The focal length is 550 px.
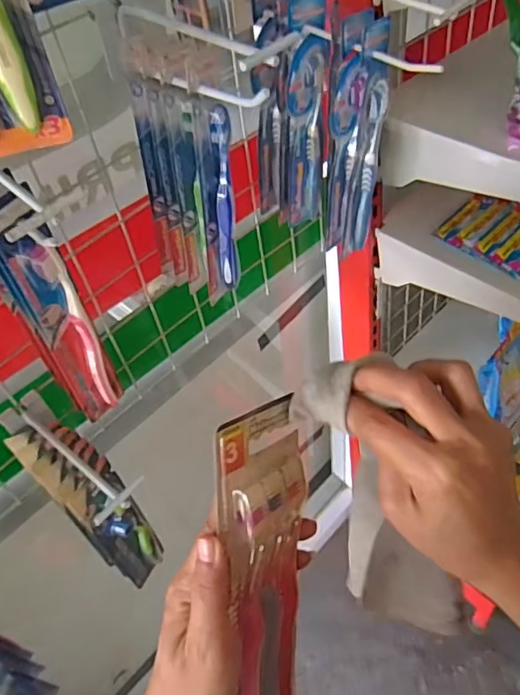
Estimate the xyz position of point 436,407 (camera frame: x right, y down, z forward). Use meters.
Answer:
(0.089, 0.030, 0.273)

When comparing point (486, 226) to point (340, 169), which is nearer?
point (340, 169)

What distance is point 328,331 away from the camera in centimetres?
110.0

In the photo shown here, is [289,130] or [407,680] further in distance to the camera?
[407,680]

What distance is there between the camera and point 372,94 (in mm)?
469

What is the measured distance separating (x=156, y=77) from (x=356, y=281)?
1.477 feet

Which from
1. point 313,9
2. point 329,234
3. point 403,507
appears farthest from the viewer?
point 329,234

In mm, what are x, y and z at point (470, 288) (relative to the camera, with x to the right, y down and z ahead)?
(258, -72, 656)

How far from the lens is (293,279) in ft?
3.31

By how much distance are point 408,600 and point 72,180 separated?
43.1 centimetres

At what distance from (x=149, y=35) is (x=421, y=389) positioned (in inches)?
13.18

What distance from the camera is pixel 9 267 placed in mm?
360

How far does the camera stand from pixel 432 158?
1.896 feet

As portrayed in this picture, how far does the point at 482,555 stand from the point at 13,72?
314mm

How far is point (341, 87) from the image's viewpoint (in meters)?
0.47

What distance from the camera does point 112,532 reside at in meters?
0.57

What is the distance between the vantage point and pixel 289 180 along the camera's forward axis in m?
0.60

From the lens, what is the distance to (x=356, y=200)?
0.56 metres

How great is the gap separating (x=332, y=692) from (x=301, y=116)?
1240 mm

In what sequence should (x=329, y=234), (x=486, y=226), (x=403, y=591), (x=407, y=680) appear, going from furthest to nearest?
(x=407, y=680), (x=486, y=226), (x=329, y=234), (x=403, y=591)

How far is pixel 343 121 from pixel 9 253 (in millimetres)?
312

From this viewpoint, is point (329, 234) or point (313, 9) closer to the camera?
point (313, 9)

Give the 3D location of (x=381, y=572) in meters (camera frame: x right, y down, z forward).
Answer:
(0.085, 0.155, 0.383)
